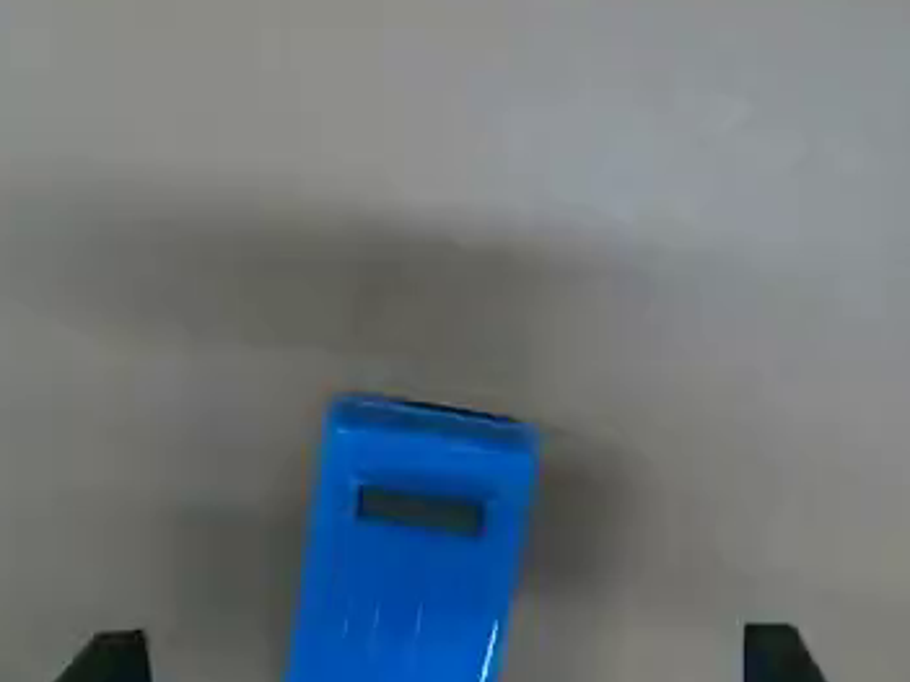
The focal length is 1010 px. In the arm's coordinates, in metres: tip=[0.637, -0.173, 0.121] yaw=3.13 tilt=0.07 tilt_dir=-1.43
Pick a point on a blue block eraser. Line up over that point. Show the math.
Blue block eraser: at (423, 486)
Going straight down, the gripper lands at: (480, 497)
Gap right in the picture ≈ -0.013 m
Gap up in the picture ≈ 0.003 m
Picture right, in the arm's axes = (cos(yaw), sin(yaw)) = (cos(3.13), sin(3.13)) = (-1.000, 0.012)
Picture up, in the arm's axes = (-sin(yaw), cos(yaw)) = (-0.012, -1.000)
Move = gap right × picture right + gap up × picture up = -0.013 × (-1.000, 0.012) + 0.003 × (-0.012, -1.000) = (0.013, -0.003) m
New position = tip + move = (0.637, -0.173) + (0.013, -0.003) = (0.650, -0.176) m
Distance to move = √(0.013² + (-0.003)²) = 0.013 m
Lined up already (within 0.02 m)? 0.013 < 0.02, so yes
